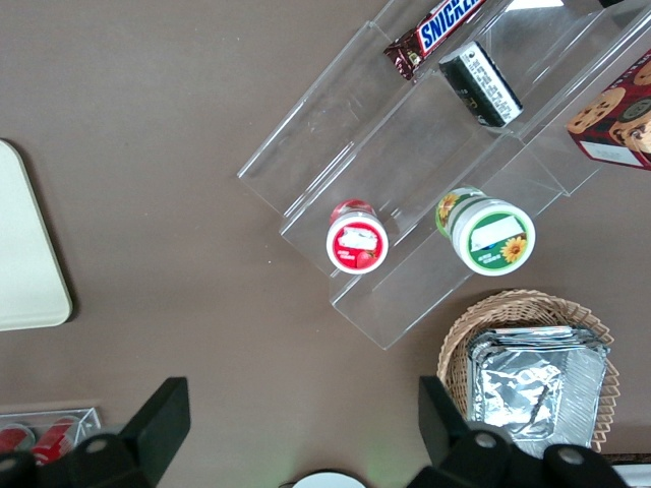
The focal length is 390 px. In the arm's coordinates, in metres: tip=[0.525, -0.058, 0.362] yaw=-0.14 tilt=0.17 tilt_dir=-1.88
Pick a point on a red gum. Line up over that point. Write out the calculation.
Red gum: at (356, 241)
Where the gripper would land: (326, 238)
Gap right in the image ≈ 0.027 m
Gap up in the image ≈ -0.002 m
Image right, in the arm's axes = (cos(yaw), sin(yaw)) = (cos(-0.14), sin(-0.14)) = (0.990, -0.140)
Image up, in the arm's axes = (-sin(yaw), cos(yaw)) = (0.140, 0.990)
Move = gap right × image right + gap up × image up = 0.027 × (0.990, -0.140) + (-0.002) × (0.140, 0.990) = (0.026, -0.006) m
Goal = tip + move = (0.525, -0.058) + (0.026, -0.006) = (0.551, -0.064) m
Distance to move = √(0.026² + (-0.006)²) = 0.027 m
Lined up to begin with (within 0.02 m)? 0.027 ≥ 0.02, so no
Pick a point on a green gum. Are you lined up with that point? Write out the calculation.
Green gum: at (491, 235)
Where the gripper would land: (326, 238)
Gap right in the image ≈ 0.120 m
Gap up in the image ≈ 0.019 m
Image right, in the arm's axes = (cos(yaw), sin(yaw)) = (cos(-0.14), sin(-0.14)) = (0.990, -0.140)
Image up, in the arm's axes = (-sin(yaw), cos(yaw)) = (0.140, 0.990)
Move = gap right × image right + gap up × image up = 0.120 × (0.990, -0.140) + 0.019 × (0.140, 0.990) = (0.121, 0.002) m
Goal = tip + move = (0.525, -0.058) + (0.121, 0.002) = (0.646, -0.056) m
Distance to move = √(0.121² + 0.002²) = 0.121 m
Lined up (within 0.02 m)? 0.121 ≥ 0.02, so no
